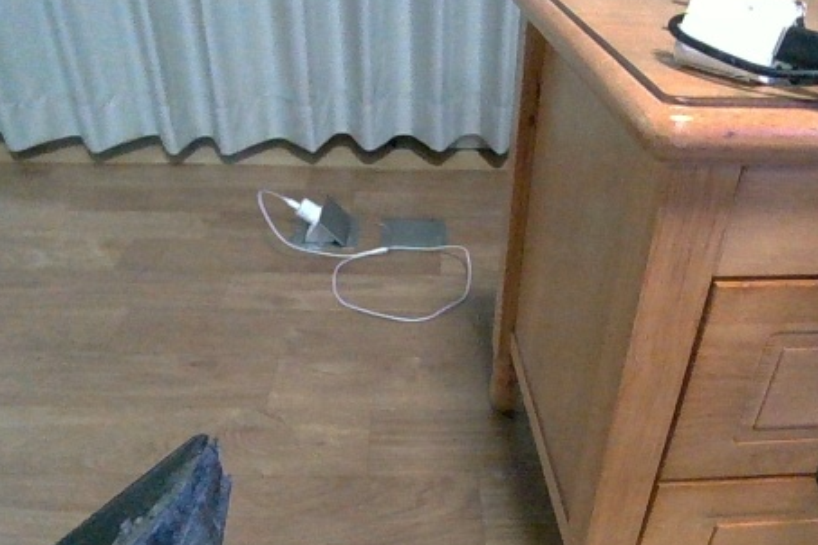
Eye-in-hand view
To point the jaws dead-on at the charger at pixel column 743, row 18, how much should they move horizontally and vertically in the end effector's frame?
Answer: It's 12.5 cm right and 2.6 cm up.
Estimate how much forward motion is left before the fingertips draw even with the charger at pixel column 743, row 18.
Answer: The charger at pixel column 743, row 18: 26.6 cm.
